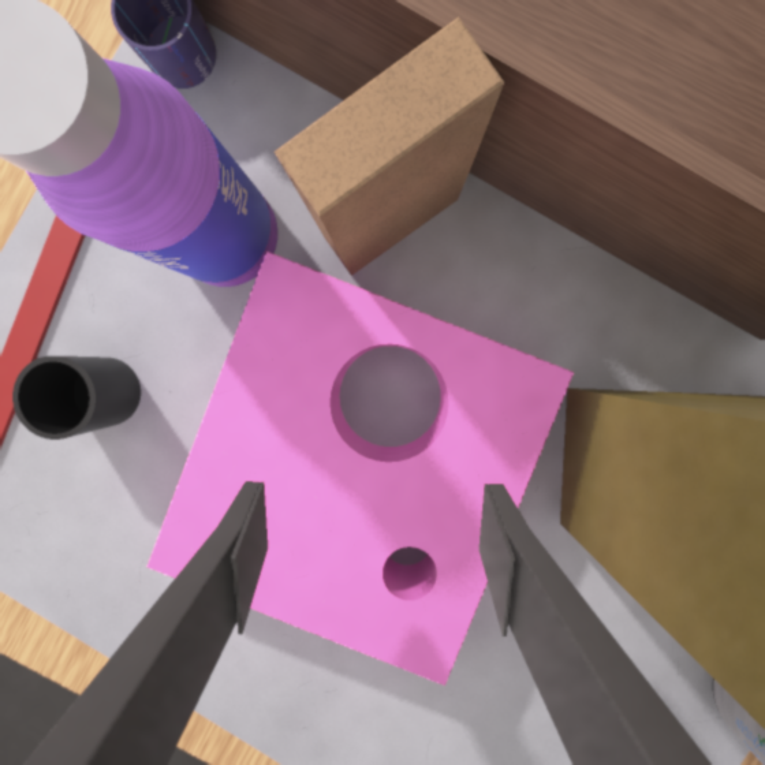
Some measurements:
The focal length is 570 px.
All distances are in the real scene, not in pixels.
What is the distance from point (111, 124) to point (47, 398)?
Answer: Approximately 6 inches.
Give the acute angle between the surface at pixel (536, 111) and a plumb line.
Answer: Approximately 0 degrees.
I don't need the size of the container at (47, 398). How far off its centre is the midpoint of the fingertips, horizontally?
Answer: Approximately 5 inches.
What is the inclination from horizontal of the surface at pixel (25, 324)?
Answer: Approximately 0 degrees.
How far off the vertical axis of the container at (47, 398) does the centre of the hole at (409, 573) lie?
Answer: Approximately 6 inches.
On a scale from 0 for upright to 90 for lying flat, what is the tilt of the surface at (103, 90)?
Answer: Approximately 0 degrees.
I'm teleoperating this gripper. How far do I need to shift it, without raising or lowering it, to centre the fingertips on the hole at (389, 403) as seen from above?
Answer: Approximately 1 inch.
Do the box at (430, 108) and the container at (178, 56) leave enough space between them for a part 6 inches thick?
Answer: No.
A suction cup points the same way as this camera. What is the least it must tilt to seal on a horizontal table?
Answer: Approximately 3 degrees.
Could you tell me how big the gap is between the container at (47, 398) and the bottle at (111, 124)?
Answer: Approximately 2 inches.
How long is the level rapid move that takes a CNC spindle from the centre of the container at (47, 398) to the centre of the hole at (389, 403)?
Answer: Approximately 5 inches.
